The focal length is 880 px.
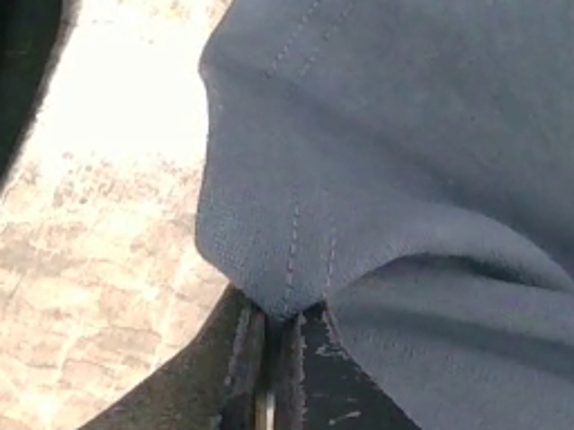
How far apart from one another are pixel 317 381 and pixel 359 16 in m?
0.11

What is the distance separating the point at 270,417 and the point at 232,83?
0.11 meters

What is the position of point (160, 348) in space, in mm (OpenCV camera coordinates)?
(-32, 33, 224)

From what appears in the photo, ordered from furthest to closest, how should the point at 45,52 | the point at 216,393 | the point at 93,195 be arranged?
1. the point at 93,195
2. the point at 45,52
3. the point at 216,393

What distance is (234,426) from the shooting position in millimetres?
84

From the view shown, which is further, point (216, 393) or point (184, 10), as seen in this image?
point (184, 10)

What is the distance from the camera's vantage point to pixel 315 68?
18.9cm

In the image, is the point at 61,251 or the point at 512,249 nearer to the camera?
the point at 512,249

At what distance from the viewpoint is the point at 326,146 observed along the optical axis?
183mm

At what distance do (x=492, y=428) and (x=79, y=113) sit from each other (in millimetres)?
126

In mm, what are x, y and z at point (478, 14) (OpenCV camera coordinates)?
(41, -43, 184)

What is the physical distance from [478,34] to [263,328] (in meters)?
0.10

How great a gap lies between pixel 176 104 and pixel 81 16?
0.091ft

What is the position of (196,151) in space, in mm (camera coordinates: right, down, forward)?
(-21, -15, 203)

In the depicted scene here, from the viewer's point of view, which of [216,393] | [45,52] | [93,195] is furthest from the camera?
[93,195]

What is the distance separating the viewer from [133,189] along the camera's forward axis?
0.681ft

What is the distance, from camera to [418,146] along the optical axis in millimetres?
194

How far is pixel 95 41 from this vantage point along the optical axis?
0.20m

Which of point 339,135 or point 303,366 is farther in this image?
point 339,135

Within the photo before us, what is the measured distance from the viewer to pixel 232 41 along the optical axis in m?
0.19

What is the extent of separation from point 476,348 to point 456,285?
22mm

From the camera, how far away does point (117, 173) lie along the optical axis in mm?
206

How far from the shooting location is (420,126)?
0.19 m
